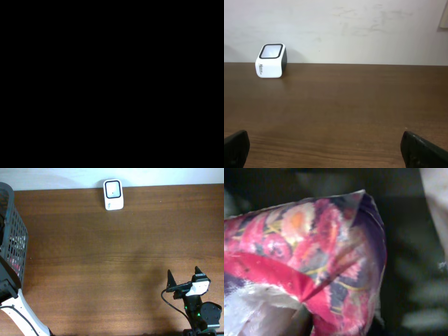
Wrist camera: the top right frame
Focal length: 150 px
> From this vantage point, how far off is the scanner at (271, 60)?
Approximately 494 mm.
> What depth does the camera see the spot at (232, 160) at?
Approximately 76 mm.
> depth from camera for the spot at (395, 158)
Approximately 267 mm.
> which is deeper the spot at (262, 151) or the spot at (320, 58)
The spot at (320, 58).
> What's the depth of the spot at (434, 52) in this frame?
Approximately 611 mm.
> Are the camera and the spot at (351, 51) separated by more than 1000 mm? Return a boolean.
False
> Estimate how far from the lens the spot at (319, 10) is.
Approximately 537 mm.
